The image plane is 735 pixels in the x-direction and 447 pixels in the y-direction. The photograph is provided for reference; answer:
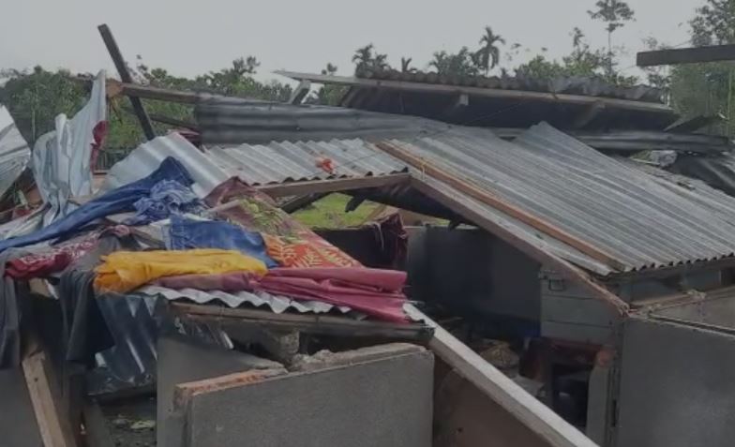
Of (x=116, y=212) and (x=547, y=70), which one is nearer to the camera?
(x=116, y=212)

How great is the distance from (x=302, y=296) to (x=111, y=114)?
4540mm

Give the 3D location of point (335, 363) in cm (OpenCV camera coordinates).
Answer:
(-15, 66, 357)

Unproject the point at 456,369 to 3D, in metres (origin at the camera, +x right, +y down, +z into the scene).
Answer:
(0.47, 0.78, 4.01)

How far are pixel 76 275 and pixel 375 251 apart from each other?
6.62 meters

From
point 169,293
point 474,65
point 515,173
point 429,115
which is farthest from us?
point 474,65

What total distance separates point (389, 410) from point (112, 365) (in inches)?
100

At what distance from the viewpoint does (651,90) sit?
9.57 metres

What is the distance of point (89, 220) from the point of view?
473 cm

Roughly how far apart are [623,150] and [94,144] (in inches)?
254

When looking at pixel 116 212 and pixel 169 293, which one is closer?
pixel 169 293

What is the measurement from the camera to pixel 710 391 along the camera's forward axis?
4.97m

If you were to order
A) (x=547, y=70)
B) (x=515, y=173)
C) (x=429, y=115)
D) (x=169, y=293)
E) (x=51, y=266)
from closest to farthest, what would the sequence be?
(x=169, y=293) < (x=51, y=266) < (x=515, y=173) < (x=429, y=115) < (x=547, y=70)

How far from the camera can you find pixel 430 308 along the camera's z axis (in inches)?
379

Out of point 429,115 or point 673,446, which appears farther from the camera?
point 429,115

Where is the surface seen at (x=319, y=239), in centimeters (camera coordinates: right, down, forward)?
(-29, 10, 449)

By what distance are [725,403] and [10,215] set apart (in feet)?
20.7

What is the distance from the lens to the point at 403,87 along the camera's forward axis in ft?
24.5

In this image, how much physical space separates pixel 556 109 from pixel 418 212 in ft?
7.04

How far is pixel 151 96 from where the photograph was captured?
6441mm

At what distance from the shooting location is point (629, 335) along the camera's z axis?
521cm

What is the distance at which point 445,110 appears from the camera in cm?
805

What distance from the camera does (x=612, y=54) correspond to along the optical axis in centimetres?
4769
